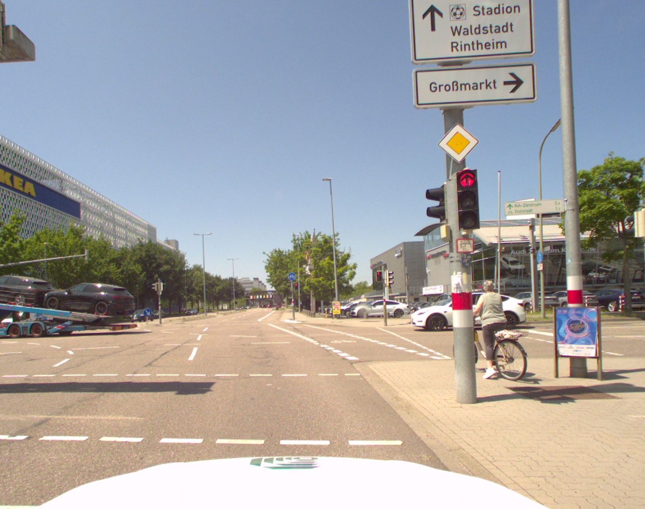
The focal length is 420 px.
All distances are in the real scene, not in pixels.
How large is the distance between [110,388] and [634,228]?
10927 mm

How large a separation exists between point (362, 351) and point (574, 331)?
30.4 ft

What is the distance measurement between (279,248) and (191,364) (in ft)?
185

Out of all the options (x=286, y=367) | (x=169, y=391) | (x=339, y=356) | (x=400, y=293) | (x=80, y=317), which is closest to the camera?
(x=169, y=391)

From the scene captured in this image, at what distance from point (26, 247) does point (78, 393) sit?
52.8 meters

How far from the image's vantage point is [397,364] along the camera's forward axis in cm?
930

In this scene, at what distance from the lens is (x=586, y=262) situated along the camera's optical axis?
62338 mm

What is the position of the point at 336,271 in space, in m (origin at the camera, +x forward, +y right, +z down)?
(30.52, 0.90, 1.26)

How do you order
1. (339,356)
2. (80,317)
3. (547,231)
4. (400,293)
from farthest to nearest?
1. (400,293)
2. (547,231)
3. (80,317)
4. (339,356)

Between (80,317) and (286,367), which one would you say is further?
(80,317)

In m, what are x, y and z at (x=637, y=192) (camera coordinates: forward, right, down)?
(23.84, 16.01, -2.98)

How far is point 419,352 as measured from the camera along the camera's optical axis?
37.3 feet

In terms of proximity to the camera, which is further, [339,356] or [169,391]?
[339,356]

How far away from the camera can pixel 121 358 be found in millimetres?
10704

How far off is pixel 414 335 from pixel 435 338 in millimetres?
1365

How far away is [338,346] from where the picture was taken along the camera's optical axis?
13197 millimetres

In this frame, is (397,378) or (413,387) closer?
(413,387)

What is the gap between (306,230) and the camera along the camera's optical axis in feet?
218

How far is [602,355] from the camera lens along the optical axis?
10.4 metres

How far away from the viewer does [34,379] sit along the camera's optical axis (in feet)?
25.0

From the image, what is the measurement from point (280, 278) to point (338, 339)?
52.0 meters

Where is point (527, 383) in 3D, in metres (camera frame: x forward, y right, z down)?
(7.26, 3.42, 2.17)

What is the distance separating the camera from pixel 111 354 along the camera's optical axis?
11574mm
